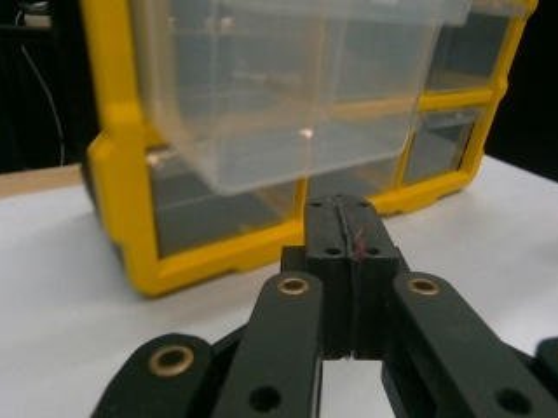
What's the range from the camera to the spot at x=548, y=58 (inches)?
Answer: 39.2 inches
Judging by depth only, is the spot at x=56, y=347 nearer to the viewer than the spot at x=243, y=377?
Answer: no
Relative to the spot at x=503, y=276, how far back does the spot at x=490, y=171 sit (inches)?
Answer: 7.9 inches
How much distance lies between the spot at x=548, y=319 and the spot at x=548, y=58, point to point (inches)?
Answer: 40.8 inches
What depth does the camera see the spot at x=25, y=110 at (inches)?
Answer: 53.3 inches
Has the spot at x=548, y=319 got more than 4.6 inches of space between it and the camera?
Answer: yes
